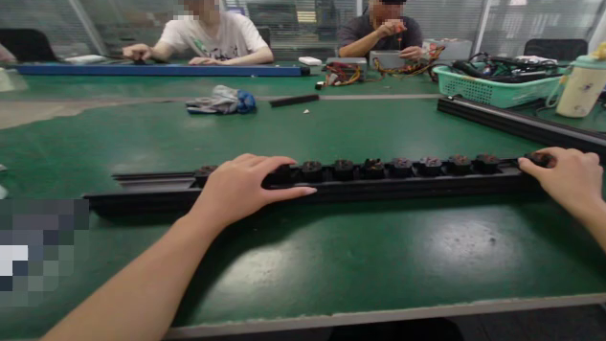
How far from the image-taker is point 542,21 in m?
4.057

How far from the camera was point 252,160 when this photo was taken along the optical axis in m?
0.391

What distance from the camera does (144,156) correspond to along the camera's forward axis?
0.625 meters

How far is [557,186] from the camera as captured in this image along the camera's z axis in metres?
0.306

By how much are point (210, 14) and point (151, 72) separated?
0.619m

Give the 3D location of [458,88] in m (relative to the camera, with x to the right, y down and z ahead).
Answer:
(0.460, -0.327, 0.798)

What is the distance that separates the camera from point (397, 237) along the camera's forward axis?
34.3 centimetres

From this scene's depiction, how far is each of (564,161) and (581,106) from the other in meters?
0.494

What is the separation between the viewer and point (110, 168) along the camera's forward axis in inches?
23.08

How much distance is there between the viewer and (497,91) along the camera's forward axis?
70.8cm

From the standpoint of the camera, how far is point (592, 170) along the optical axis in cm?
30.0

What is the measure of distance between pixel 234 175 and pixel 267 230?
9.7 centimetres

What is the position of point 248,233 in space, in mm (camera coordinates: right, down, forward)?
(-60, 99, 385)

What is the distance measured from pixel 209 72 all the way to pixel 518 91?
1160 millimetres

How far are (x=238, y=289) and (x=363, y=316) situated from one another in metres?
0.125

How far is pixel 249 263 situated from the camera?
0.346 m

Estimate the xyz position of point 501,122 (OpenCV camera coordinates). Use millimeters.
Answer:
(454, -146, 602)
